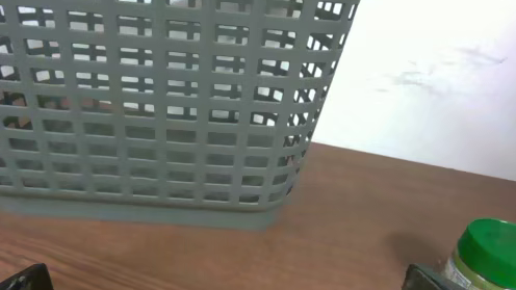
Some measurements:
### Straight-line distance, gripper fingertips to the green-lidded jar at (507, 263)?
0.273 m

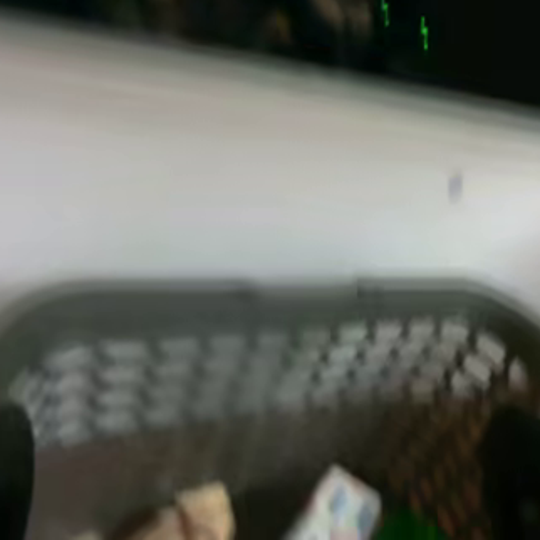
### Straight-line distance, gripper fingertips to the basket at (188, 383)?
0.317 m

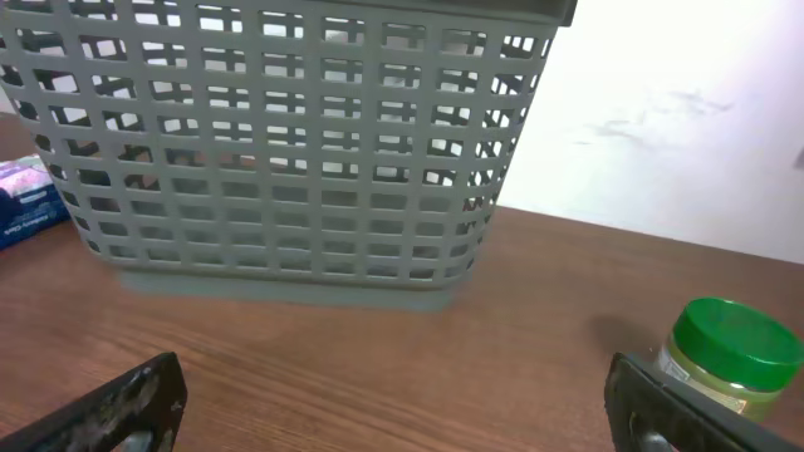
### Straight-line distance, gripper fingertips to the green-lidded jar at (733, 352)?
0.273 m

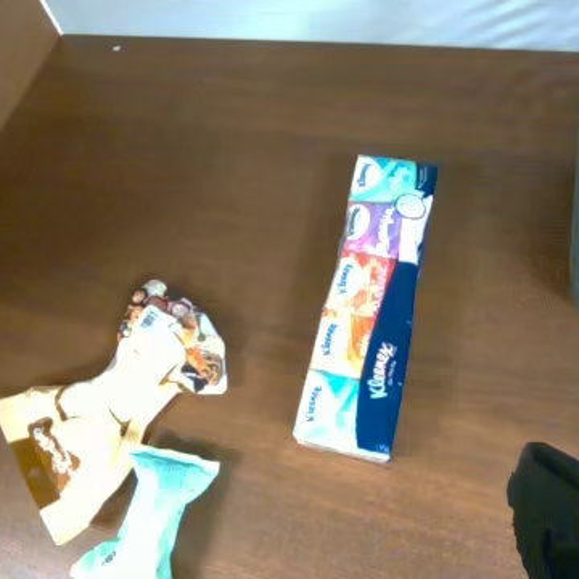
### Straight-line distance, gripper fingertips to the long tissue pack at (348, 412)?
0.312 m

